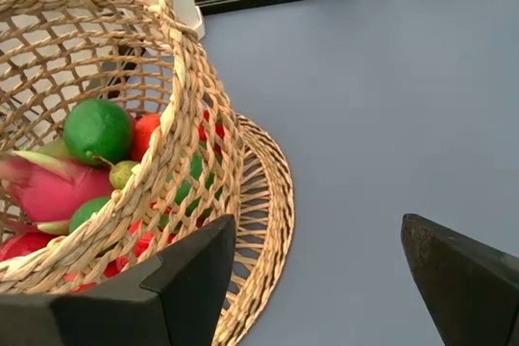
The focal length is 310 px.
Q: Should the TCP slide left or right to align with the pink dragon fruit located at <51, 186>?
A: left
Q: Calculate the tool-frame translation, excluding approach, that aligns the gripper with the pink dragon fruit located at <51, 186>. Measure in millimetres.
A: left 244; down 57
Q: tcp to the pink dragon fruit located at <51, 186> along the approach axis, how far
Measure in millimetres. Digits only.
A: 182
